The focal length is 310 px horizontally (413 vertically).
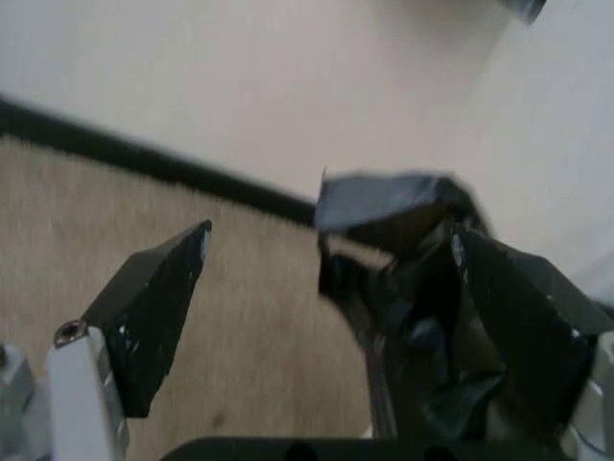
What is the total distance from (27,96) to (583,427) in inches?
25.60

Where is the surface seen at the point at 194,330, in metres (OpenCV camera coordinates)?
(-0.169, 0.109, 0.467)

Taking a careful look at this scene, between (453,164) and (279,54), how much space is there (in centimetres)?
36.2

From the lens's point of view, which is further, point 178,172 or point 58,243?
point 178,172

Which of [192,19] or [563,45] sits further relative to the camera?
[563,45]

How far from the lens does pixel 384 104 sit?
0.521 meters

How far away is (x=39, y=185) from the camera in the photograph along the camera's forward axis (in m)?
0.489

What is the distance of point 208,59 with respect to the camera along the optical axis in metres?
0.460

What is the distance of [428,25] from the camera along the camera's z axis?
0.463 meters

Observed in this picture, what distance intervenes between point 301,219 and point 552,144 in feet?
1.599

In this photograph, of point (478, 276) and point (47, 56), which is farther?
point (47, 56)

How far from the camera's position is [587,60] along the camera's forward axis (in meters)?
0.501

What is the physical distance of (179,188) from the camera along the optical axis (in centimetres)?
57.1

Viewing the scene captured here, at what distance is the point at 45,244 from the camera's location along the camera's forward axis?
1.467 feet

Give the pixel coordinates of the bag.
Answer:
(392, 252)

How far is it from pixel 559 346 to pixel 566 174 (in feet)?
2.365

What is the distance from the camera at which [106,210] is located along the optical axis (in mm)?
519

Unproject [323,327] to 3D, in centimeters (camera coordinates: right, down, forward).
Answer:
(3.2, 12.8, 56.9)
